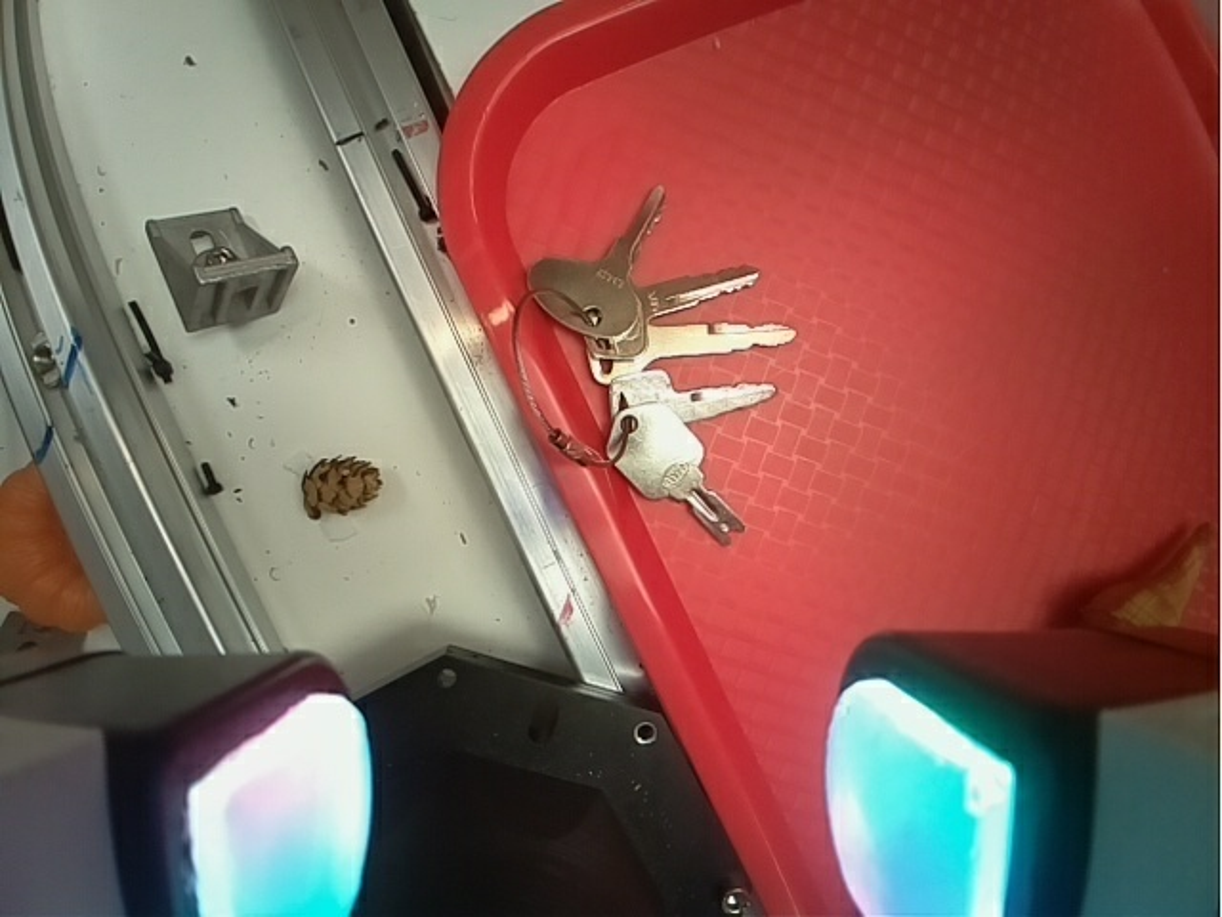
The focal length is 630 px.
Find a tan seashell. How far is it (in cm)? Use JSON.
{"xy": [1165, 585], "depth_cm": 18.6}
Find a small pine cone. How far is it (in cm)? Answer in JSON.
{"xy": [338, 486], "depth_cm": 19.9}
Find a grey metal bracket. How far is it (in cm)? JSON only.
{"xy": [228, 266], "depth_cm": 17.1}
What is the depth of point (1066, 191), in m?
0.201
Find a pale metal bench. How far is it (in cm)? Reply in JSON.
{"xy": [231, 174], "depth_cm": 20.2}
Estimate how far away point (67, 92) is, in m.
0.191
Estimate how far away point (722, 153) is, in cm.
18.9
